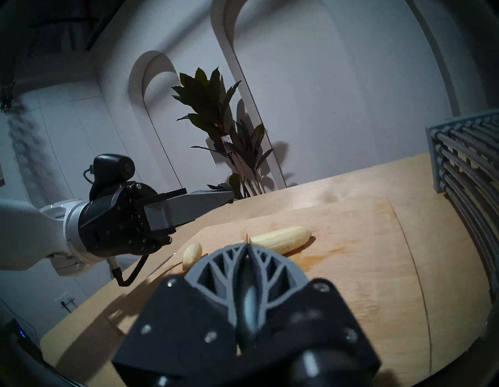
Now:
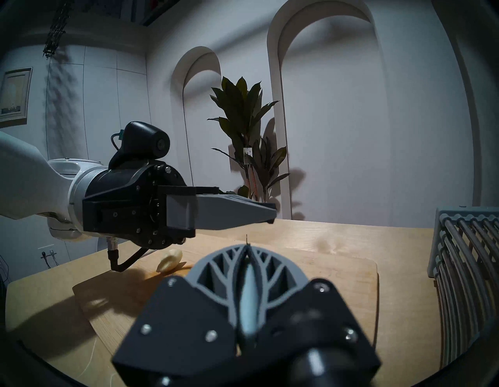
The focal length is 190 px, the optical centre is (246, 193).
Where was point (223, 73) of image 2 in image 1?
[179, 70]
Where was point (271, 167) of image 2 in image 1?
[253, 147]
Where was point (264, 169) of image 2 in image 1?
[247, 151]
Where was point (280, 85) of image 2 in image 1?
[237, 65]
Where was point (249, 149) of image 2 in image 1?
[227, 136]
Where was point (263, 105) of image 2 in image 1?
[227, 89]
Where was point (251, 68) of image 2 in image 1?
[205, 57]
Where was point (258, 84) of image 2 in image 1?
[216, 70]
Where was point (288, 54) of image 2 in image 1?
[237, 32]
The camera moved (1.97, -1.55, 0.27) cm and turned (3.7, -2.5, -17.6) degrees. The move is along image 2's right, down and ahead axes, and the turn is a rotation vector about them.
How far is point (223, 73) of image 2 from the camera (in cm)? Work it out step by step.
Same point in image 1: (179, 70)
Lens distortion: too large to triangulate
Depth ≈ 164.6 cm
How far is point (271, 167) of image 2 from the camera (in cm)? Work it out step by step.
Same point in image 1: (253, 147)
Lens distortion: small
Without the rotation = (253, 147) rotated by (-3.7, 2.5, 17.6) degrees = (273, 165)
Parallax in x = 273 − 271 = 2 px, too small to triangulate
Depth ≈ 147.4 cm
